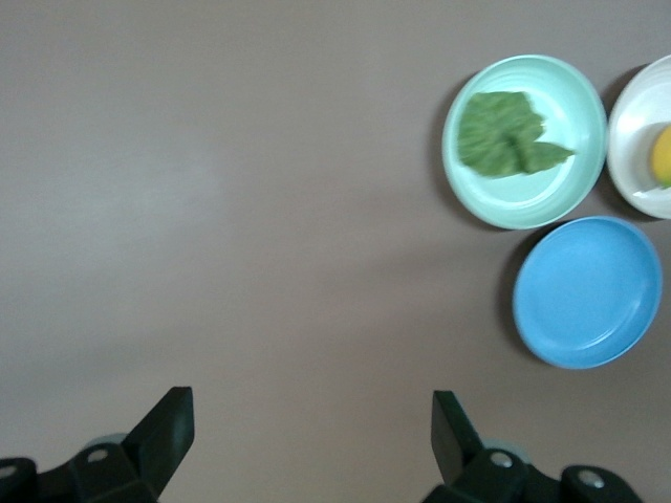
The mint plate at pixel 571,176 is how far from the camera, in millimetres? 491 mm
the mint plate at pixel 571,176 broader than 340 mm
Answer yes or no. No
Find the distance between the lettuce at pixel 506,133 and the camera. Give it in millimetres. 475 mm
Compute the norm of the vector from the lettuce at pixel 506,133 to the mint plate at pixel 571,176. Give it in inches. 3.9 in
